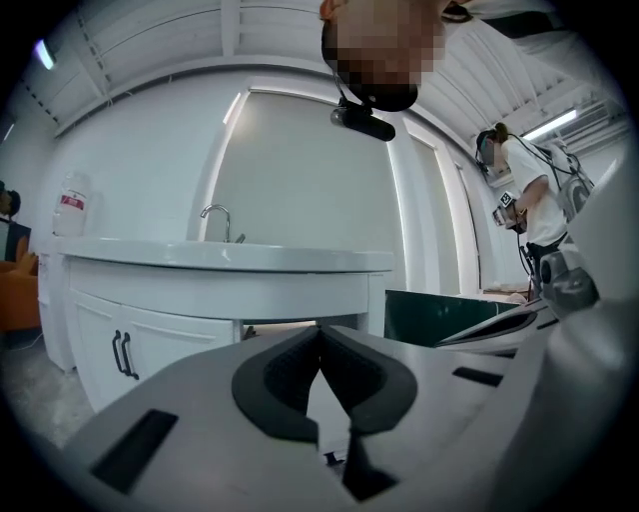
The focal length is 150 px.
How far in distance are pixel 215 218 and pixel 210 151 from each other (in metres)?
0.428

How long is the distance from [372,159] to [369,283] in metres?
1.369

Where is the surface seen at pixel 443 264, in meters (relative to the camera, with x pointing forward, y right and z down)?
(1.322, 1.314, 0.099)

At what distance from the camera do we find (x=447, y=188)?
5.076ft

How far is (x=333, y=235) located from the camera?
102.5 centimetres

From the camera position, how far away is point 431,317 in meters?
0.360

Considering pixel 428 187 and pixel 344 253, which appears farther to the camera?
pixel 428 187

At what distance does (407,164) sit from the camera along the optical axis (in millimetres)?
1171

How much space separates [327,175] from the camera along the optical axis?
42.12 inches

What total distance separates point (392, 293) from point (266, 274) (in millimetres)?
428

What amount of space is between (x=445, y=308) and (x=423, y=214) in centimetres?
107.9

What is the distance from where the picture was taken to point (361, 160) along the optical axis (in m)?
1.188

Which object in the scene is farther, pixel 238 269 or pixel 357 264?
pixel 357 264

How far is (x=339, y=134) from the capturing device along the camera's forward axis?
116.3 centimetres

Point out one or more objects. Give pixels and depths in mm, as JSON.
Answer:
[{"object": "sink", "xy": [220, 255], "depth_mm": 241}]

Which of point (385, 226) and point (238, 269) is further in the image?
point (385, 226)

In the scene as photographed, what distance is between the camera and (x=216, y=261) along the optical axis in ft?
0.778

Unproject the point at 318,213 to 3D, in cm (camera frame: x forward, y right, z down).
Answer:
(101.1, -0.6, -28.5)
